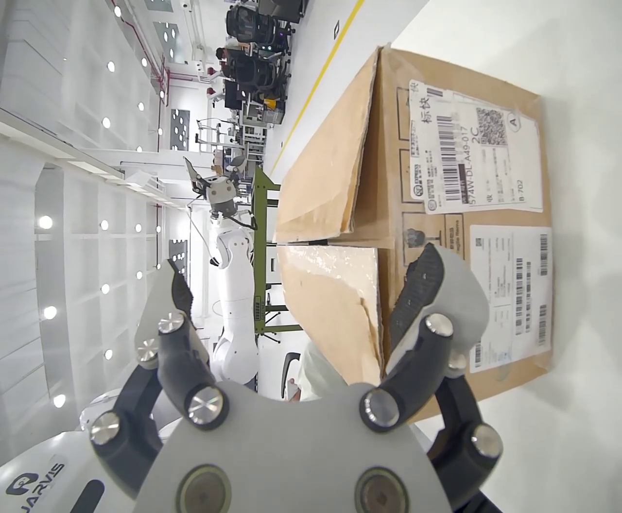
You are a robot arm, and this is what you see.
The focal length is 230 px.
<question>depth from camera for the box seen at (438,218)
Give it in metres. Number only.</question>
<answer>0.157</answer>
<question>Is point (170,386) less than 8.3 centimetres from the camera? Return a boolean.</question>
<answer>True</answer>
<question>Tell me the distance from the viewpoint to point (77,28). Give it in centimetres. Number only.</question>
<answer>329.1</answer>
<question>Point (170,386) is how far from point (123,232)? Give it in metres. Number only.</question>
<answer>7.147</answer>
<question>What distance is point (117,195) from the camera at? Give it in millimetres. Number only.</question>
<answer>5440</answer>
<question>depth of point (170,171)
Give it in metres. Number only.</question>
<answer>5.467</answer>
